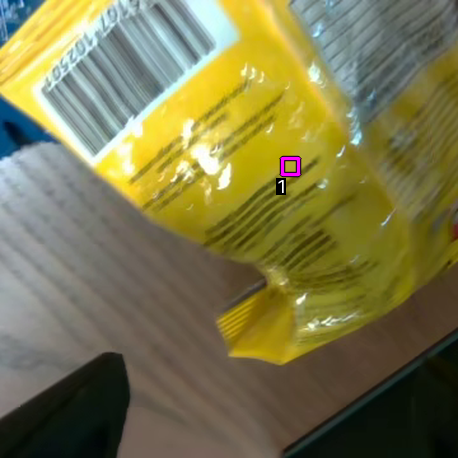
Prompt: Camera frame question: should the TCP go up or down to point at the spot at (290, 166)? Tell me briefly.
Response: Needs to go up.

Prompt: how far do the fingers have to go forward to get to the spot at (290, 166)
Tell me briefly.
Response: Roughly 15 mm ahead of the tips.

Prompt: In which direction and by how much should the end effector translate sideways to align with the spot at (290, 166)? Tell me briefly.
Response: 6 mm to the right, more or less.

